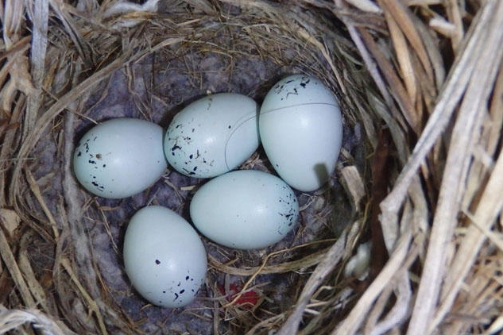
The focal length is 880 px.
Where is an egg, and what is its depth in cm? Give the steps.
Location: (301, 131)
Edge pixels: (295, 75), (308, 190)
Span in pixels = √((308 − 295)² + (190 − 75)²) = 116 px
Real span ≈ 2.0 cm
Depth = focal length × real span ÷ span in pixels = 880 × 2.0 ÷ 116 = 15.2 cm
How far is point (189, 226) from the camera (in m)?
0.157
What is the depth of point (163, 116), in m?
0.167
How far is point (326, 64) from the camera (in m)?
0.157
